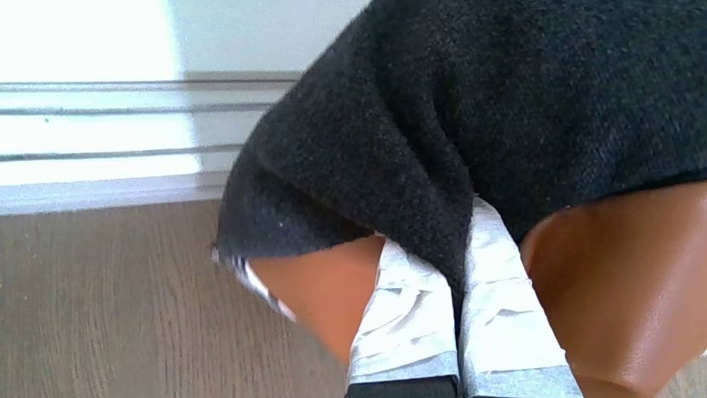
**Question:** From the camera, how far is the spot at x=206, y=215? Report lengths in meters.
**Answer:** 0.518 meters

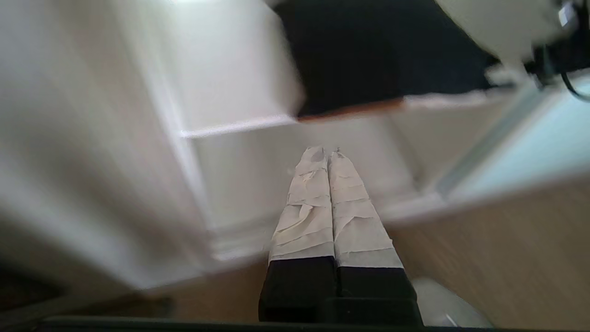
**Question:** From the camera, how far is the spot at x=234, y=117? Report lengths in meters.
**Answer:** 0.550 meters

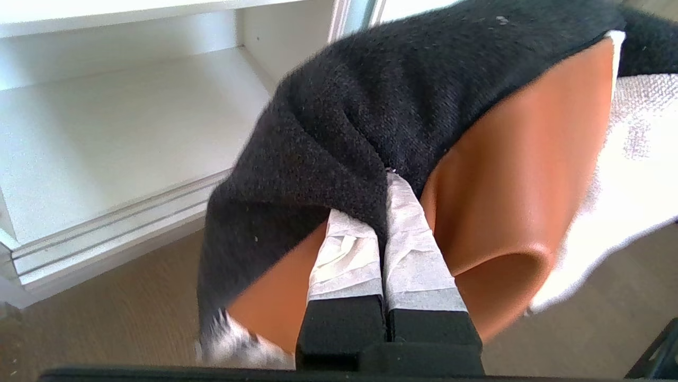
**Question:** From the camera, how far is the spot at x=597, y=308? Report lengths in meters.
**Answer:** 1.031 meters

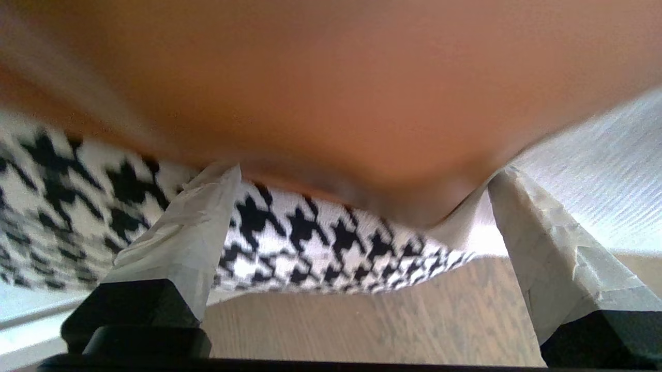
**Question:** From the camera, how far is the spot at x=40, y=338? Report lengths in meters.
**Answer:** 0.180 meters

